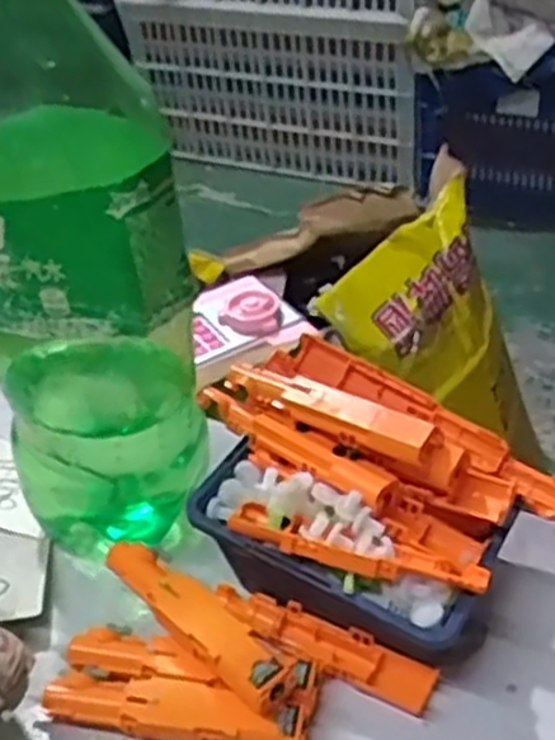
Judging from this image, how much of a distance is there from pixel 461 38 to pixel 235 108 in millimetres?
585

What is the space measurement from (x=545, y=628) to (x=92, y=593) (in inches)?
9.15

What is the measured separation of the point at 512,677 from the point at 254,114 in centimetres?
177.2

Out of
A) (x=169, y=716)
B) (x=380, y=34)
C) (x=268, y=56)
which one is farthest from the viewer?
(x=268, y=56)

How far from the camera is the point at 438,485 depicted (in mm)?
442

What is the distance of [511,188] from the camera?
1830 mm

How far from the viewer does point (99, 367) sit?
0.517 m

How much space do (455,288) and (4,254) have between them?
35.1 centimetres

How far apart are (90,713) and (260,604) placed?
9.7 cm

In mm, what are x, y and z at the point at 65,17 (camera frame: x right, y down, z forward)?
(-86, -143, 375)

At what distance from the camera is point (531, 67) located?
1.631 m

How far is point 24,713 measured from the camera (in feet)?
1.431

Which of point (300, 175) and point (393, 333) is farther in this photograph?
point (300, 175)

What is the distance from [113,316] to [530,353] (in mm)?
1348

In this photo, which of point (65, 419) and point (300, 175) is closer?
point (65, 419)

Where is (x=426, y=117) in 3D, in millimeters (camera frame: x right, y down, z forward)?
(289, -491, 1802)

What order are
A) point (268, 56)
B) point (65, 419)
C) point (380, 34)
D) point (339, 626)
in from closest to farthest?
point (339, 626) → point (65, 419) → point (380, 34) → point (268, 56)

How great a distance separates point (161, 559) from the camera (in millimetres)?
471

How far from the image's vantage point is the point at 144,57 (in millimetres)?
2044

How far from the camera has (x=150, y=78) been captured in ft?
6.863

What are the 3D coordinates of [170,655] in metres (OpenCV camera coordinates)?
(-0.050, 0.134, 0.437)

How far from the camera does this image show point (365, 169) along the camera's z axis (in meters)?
2.036
